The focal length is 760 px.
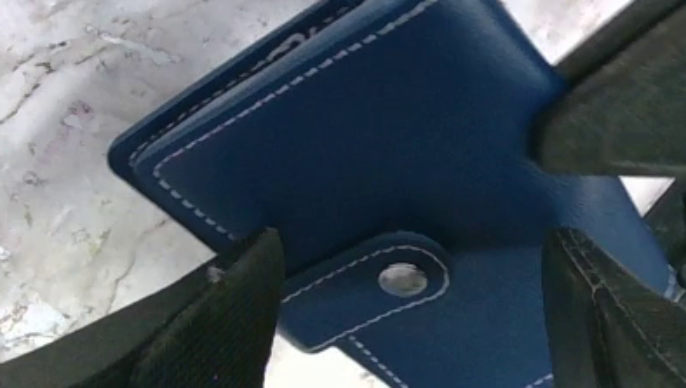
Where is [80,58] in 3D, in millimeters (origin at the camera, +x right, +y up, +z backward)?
(-59, 31, -180)

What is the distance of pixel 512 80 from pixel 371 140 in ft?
0.090

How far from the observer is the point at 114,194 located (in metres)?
0.195

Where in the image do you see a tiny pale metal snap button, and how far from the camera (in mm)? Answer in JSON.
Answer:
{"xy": [404, 279], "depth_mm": 155}

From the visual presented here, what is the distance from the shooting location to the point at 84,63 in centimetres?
18.1

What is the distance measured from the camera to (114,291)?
0.203 m

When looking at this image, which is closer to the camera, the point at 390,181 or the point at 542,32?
the point at 390,181

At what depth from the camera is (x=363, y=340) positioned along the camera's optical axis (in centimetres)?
17.0

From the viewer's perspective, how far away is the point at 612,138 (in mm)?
133

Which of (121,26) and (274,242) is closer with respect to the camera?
(274,242)

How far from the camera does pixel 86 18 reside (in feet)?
0.583

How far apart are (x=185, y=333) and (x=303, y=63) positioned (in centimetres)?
5.1

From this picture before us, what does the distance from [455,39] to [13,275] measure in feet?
0.402

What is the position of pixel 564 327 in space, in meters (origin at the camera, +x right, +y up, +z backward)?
(0.036, -0.022, -0.121)

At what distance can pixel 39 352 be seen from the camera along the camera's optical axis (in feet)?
0.304

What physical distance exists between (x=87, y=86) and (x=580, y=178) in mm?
114

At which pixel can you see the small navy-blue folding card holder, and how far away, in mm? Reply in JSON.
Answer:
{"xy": [382, 140], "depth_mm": 137}

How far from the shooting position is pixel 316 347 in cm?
16.9

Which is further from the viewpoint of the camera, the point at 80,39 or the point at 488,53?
the point at 80,39
